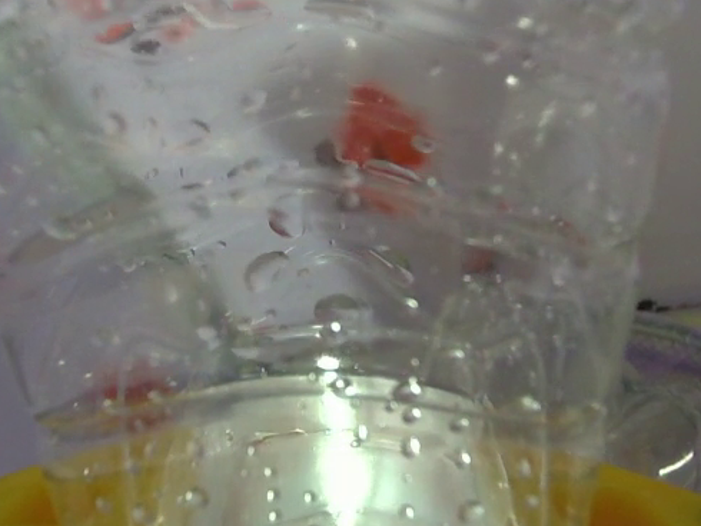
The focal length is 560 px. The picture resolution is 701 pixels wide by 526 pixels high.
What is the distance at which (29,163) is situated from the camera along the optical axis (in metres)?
0.20

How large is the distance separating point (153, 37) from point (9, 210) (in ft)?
0.29

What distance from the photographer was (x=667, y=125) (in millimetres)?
390

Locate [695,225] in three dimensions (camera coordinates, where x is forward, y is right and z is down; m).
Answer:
(0.463, 0.279, -0.031)

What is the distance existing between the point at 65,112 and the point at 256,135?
0.07m

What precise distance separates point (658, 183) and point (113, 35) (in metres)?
0.40

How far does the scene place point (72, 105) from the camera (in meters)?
0.19

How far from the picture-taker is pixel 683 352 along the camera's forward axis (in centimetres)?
24.1

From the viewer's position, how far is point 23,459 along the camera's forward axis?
1.078 feet

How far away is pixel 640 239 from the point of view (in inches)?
18.71

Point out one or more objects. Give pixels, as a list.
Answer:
- clear bottle (325, 260)

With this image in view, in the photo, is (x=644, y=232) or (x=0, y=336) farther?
(x=644, y=232)

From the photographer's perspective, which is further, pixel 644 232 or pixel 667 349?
pixel 644 232

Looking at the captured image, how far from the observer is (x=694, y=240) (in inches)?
18.79

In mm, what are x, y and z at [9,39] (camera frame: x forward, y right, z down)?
(190, -121, -80)

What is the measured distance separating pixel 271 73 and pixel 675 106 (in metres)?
0.31

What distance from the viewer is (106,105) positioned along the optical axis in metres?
0.19
